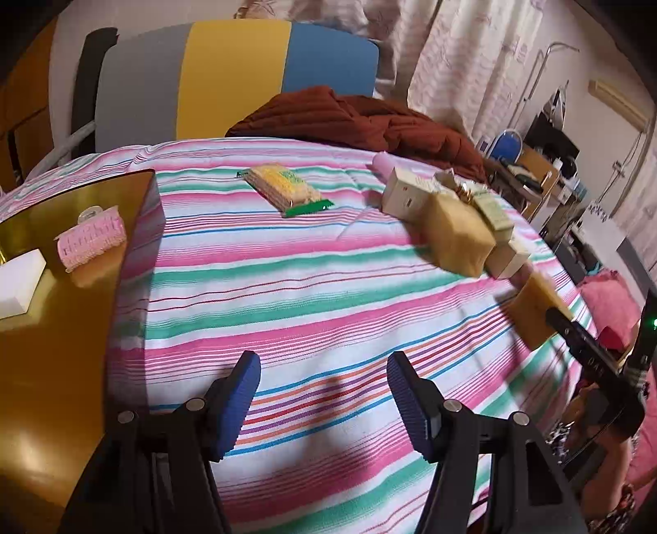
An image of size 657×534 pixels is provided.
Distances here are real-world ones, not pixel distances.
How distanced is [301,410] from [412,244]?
8.59 inches

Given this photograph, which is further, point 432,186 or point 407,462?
point 432,186

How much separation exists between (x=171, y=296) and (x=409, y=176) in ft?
0.96

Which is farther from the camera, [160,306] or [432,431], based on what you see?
[160,306]

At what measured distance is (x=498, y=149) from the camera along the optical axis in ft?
4.30

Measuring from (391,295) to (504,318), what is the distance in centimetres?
14.6

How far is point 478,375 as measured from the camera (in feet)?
0.56

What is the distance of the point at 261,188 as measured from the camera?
265mm

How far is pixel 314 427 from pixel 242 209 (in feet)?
0.69

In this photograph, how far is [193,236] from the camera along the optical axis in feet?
0.66

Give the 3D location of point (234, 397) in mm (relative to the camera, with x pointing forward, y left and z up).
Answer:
(82, 32, -40)

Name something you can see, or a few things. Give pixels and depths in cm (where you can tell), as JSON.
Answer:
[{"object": "yellow snack packet", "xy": [286, 190], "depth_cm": 25.4}, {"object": "white foam block", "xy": [19, 284]}, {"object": "gold tray", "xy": [53, 370]}, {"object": "pink hair roller", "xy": [91, 243]}]

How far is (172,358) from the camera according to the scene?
0.426 ft

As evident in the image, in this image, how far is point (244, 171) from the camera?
0.28 metres

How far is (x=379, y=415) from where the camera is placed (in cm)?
13.8

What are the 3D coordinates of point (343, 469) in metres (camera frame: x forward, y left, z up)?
(0.113, -0.011, -0.100)

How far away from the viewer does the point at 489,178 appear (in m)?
1.34

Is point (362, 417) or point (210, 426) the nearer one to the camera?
point (210, 426)
